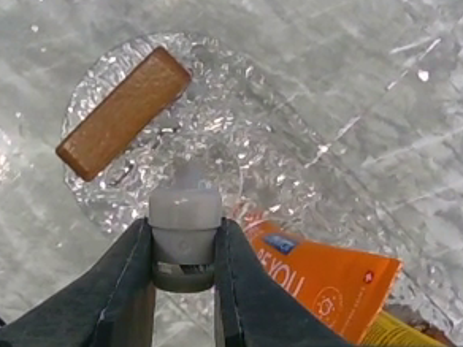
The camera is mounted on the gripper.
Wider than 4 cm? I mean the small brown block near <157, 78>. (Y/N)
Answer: N
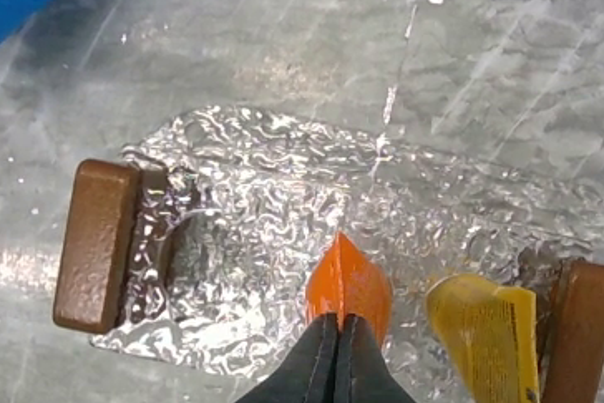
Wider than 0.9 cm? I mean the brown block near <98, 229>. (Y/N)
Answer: Y
